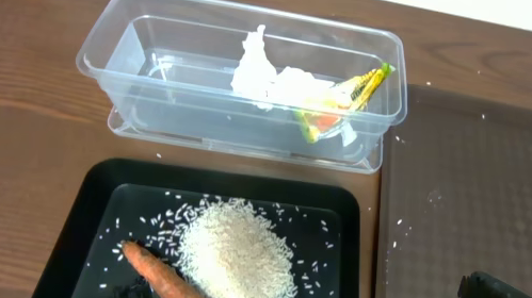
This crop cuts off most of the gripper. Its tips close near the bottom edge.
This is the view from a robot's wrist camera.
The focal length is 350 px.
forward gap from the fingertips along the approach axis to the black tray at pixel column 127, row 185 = 25.5 centimeters
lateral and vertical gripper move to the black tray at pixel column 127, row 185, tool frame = Left: 19.1 centimeters, down: 10.7 centimeters
